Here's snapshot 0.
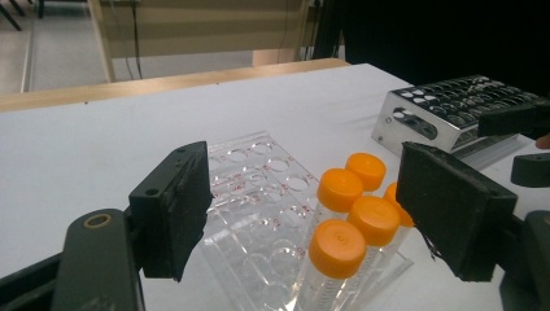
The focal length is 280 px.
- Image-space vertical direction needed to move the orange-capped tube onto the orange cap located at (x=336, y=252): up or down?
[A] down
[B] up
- [A] down
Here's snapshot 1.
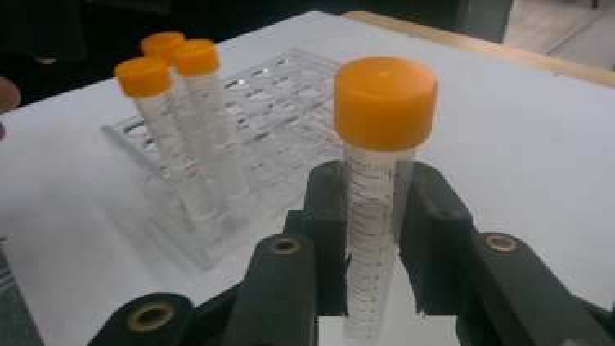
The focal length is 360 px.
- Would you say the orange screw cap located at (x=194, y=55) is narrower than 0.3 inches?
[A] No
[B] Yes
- [A] No
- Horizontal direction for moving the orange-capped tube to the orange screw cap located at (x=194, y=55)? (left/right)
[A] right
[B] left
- [B] left
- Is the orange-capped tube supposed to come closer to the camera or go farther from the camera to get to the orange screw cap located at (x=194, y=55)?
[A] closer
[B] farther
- [B] farther
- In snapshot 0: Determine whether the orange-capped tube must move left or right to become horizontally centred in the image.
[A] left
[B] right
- [A] left
